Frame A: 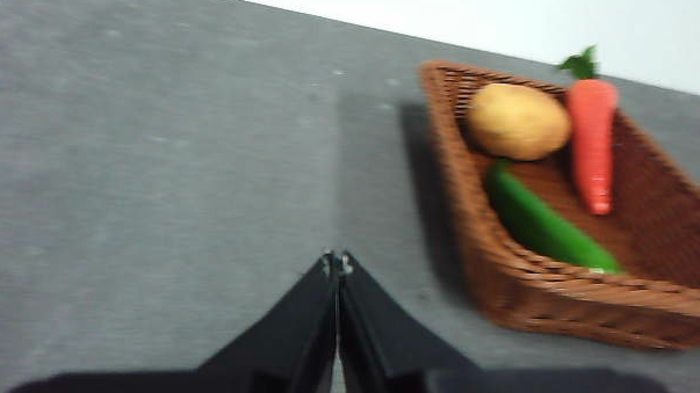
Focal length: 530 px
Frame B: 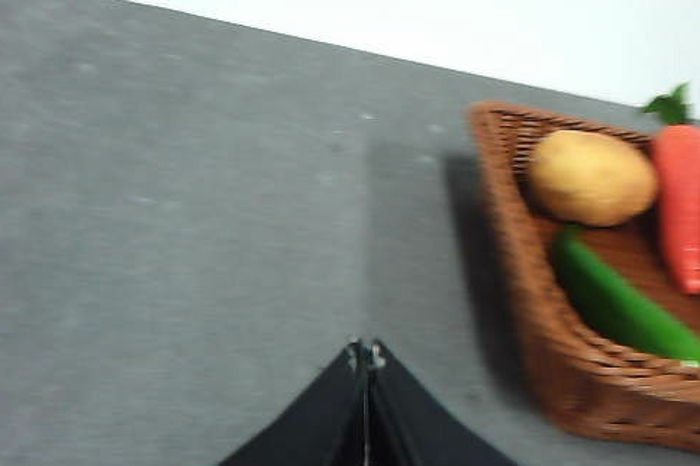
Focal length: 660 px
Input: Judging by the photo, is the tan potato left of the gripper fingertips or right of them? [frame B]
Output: right
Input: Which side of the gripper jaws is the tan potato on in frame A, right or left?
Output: right
